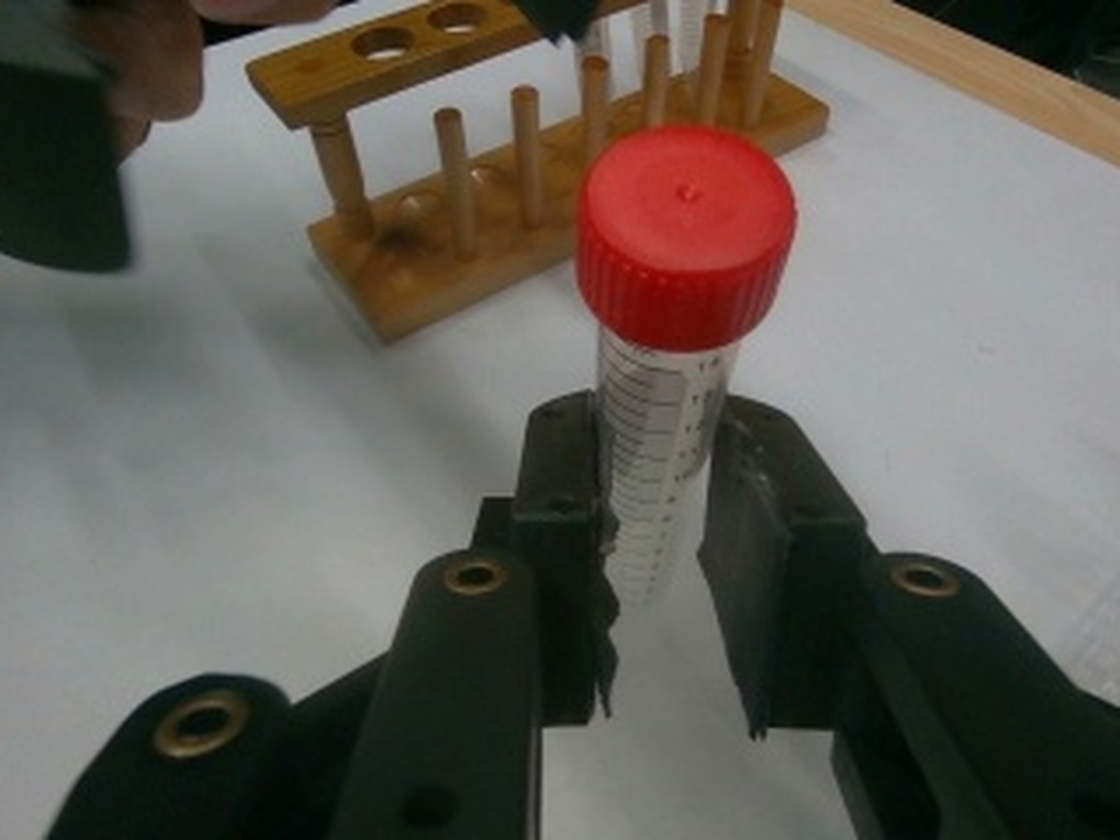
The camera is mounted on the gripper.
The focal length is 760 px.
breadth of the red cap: 16mm
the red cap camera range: 57mm
